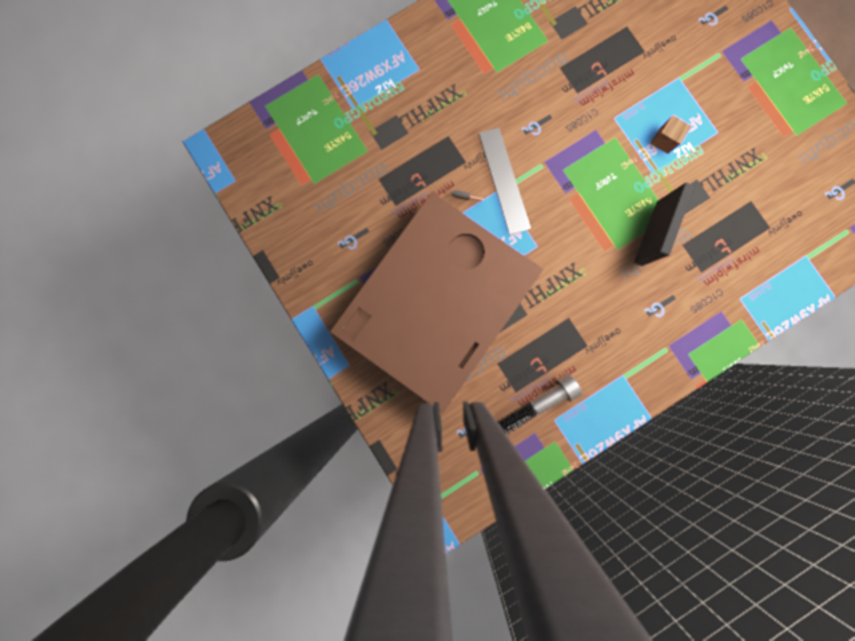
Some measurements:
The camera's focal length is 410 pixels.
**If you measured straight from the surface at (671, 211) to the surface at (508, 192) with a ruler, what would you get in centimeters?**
18.9 cm

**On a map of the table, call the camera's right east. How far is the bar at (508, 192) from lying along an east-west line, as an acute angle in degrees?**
74°

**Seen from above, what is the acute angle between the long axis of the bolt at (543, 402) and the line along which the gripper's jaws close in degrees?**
29°

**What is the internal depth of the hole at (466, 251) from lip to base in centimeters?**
0.8 cm

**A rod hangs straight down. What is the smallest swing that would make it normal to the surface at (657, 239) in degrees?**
89°

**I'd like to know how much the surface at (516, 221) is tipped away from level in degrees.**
0°

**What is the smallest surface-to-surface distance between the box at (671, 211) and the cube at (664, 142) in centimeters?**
6.4 cm

